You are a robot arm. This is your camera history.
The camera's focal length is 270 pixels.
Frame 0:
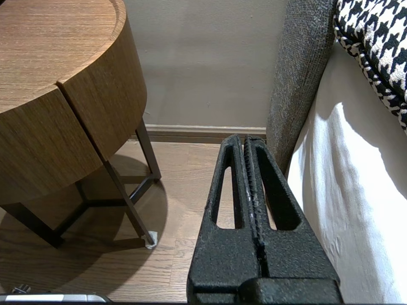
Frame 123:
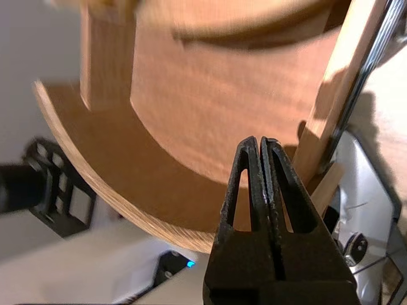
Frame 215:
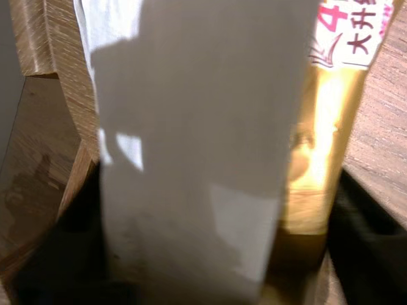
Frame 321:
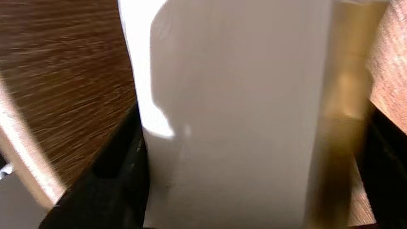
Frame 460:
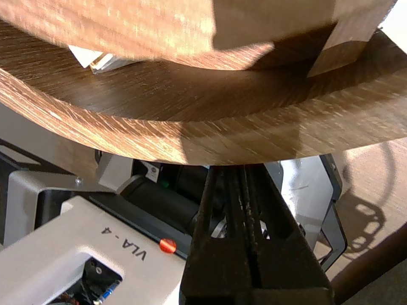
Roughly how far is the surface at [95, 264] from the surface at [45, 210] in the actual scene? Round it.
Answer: 0.11 metres
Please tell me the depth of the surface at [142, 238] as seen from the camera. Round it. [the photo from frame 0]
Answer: 0.74 metres
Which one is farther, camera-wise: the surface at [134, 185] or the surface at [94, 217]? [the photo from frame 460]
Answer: the surface at [134, 185]
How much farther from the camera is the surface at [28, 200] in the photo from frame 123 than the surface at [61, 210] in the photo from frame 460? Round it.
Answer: 0.14 metres
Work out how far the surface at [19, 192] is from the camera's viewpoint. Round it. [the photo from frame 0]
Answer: 0.37 metres
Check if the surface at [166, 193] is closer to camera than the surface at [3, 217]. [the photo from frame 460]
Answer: no
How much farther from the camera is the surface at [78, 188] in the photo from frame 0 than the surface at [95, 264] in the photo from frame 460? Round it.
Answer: 0.53 metres
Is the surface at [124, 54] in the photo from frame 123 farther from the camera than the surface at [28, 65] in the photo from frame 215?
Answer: yes
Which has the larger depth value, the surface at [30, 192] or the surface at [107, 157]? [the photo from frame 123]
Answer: the surface at [30, 192]
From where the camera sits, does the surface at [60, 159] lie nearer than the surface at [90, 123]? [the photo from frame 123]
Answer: no
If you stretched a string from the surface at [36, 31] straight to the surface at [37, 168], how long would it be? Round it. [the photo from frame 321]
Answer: 0.06 metres
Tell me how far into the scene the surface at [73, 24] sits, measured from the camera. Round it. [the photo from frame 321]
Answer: 0.13 metres
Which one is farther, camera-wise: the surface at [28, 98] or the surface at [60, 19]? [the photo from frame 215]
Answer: the surface at [28, 98]
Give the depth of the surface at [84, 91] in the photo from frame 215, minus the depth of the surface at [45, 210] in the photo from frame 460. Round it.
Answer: -0.21 metres
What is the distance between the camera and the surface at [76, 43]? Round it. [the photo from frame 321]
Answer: 0.13 metres
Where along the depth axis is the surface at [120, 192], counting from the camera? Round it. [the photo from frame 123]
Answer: 0.27 metres
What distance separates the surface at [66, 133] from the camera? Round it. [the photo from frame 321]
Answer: 0.12 metres
